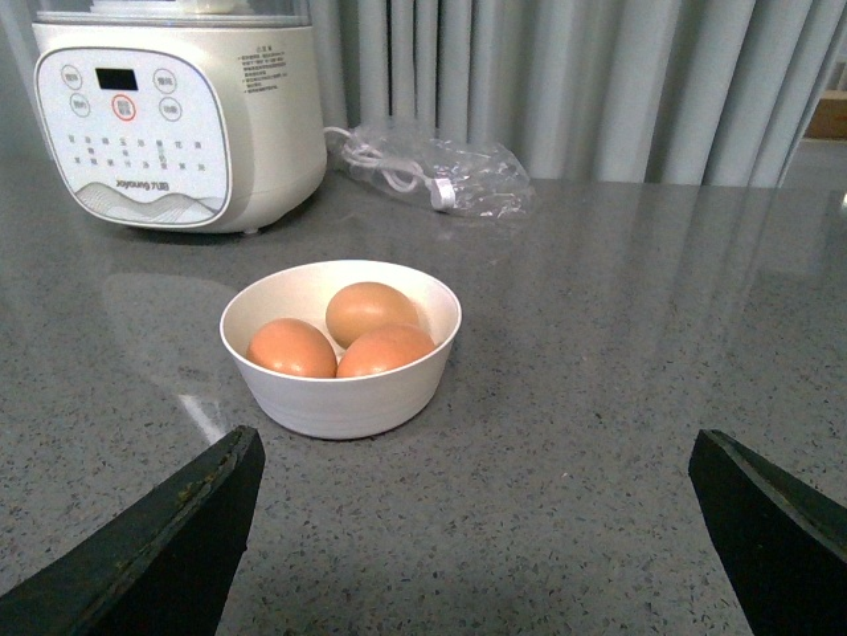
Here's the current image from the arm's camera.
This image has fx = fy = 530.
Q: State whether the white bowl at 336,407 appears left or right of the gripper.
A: Left, that's it.
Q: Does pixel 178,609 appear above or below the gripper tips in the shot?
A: In the shot, pixel 178,609 is below the gripper tips.
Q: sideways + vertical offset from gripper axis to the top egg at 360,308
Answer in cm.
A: You'd move 4.3 cm left and 6.4 cm down.
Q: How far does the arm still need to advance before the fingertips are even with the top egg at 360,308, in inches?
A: About 6.8 in along the axis.
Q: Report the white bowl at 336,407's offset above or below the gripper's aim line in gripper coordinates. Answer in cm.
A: Shift 7.5 cm down.
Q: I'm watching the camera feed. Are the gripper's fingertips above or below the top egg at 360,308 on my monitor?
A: The gripper's fingertips appear below the top egg at 360,308 in the image.
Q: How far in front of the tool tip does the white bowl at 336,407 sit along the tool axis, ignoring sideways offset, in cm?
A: About 10.3 cm along the axis.
